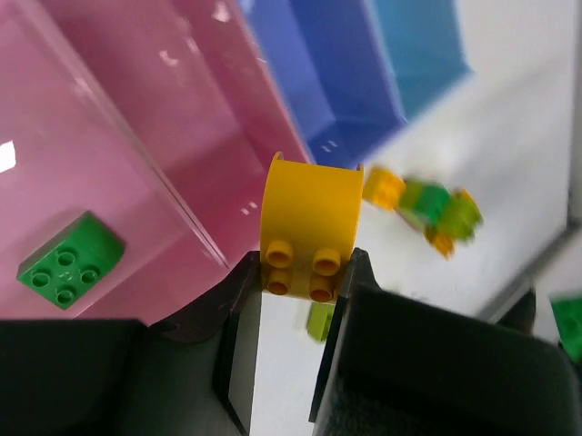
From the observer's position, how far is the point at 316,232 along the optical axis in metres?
0.121

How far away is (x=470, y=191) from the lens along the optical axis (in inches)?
16.55

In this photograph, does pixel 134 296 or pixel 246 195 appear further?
pixel 246 195

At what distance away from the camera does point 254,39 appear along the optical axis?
16.9 centimetres

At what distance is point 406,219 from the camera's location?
1.194 ft

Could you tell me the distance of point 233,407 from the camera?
0.079 meters

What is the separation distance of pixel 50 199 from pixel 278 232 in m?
0.154

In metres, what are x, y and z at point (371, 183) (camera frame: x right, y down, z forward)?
(0.072, -0.035, 0.322)

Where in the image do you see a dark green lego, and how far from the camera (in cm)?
(68, 263), 19.7 cm

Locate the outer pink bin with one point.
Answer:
[118,136]

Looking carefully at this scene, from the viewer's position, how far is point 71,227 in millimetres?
205

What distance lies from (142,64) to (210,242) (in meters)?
0.114

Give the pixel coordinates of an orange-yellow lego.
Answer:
[309,222]

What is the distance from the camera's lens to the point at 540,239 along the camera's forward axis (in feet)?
1.846

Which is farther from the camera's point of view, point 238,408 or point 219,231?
point 219,231

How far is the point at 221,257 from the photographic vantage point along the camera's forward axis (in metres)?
0.190

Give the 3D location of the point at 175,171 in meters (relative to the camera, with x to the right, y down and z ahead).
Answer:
(-0.075, -0.033, 0.233)

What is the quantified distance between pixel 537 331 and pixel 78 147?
0.756m

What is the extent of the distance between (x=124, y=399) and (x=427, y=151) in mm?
372

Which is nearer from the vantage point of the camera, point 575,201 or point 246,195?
point 246,195
